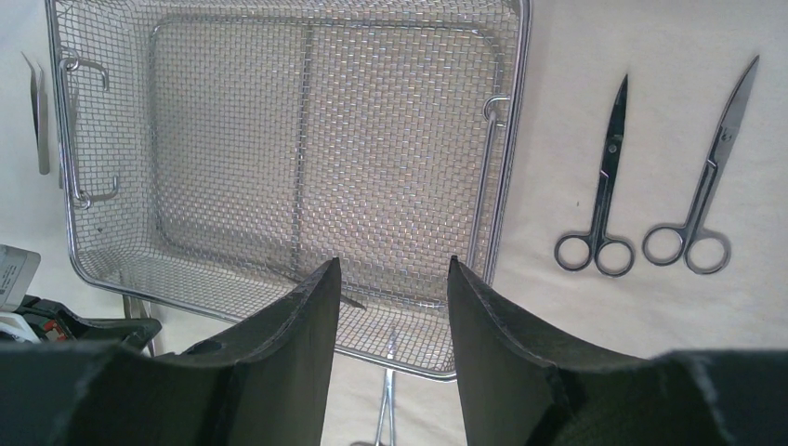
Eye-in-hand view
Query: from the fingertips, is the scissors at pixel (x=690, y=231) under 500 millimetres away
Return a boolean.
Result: True
